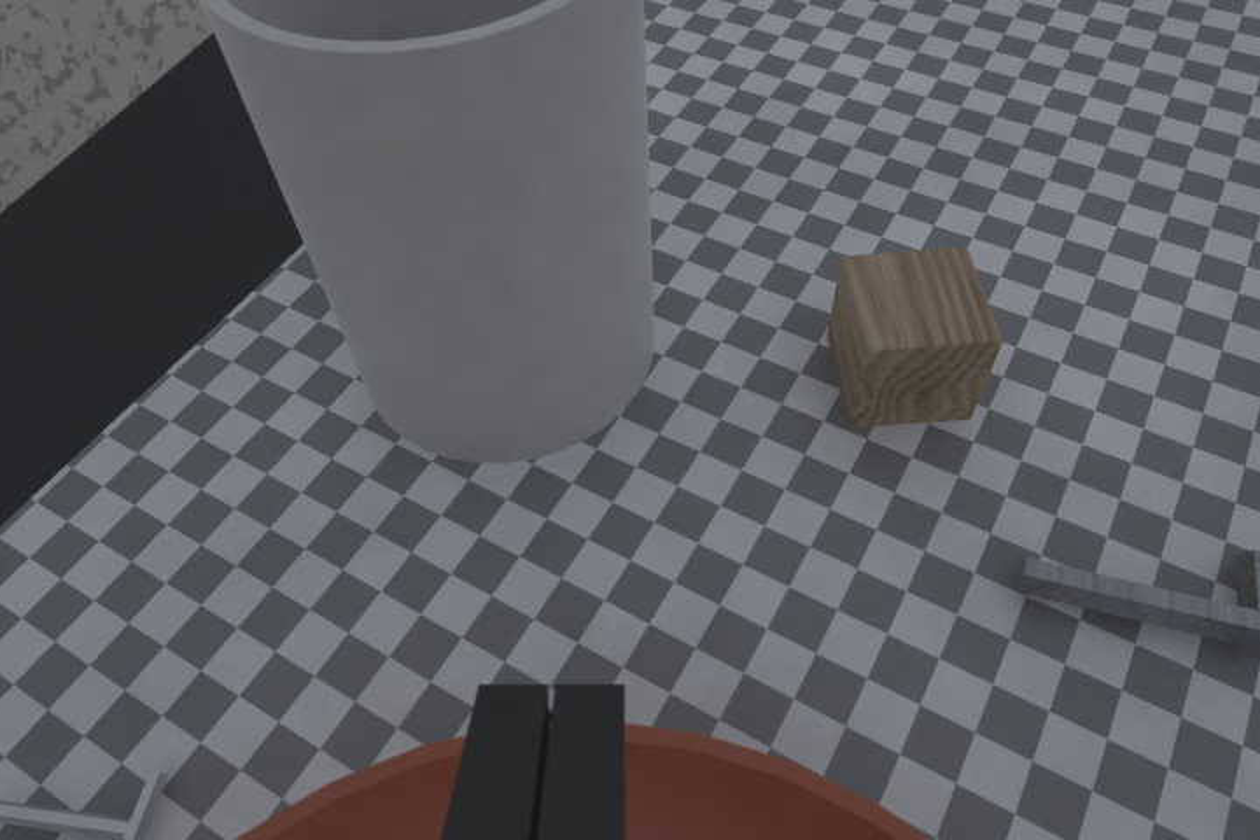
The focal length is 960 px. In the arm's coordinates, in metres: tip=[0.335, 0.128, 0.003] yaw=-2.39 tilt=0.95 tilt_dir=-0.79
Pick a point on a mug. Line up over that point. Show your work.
Mug: pixel (466, 203)
Going straight down, the gripper lands at: (574, 791)
Error right in the image ≈ -0.016 m
Error up in the image ≈ 0.086 m
Image right, in the arm's axes = (cos(yaw), sin(yaw)) = (cos(-2.39), sin(-2.39)) = (-0.731, -0.683)
Image up, in the arm's axes = (-sin(yaw), cos(yaw)) = (0.683, -0.731)
Move = error right × image right + error up × image up = -0.016 × (-0.731, -0.683) + 0.086 × (0.683, -0.731) = (0.070, -0.052) m
New position = tip + move = (0.335, 0.128) + (0.070, -0.052) = (0.405, 0.076) m
Distance to move = √(0.070² + (-0.052)²) = 0.087 m
Already lined up (within 0.02 m)? 0.087 ≥ 0.02, so no
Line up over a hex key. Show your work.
Hex key: pixel (83, 819)
Going straight down, the gripper lands at: (574, 791)
Error right in the image ≈ -0.097 m
Error up in the image ≈ 0.002 m
Image right, in the arm's axes = (cos(yaw), sin(yaw)) = (cos(-2.39), sin(-2.39)) = (-0.731, -0.683)
Image up, in the arm's axes = (-sin(yaw), cos(yaw)) = (0.683, -0.731)
Move = error right × image right + error up × image up = -0.097 × (-0.731, -0.683) + 0.002 × (0.683, -0.731) = (0.072, 0.065) m
New position = tip + move = (0.335, 0.128) + (0.072, 0.065) = (0.407, 0.193) m
Distance to move = √(0.072² + 0.065²) = 0.097 m
Already lined up (within 0.02 m)? 0.097 ≥ 0.02, so no
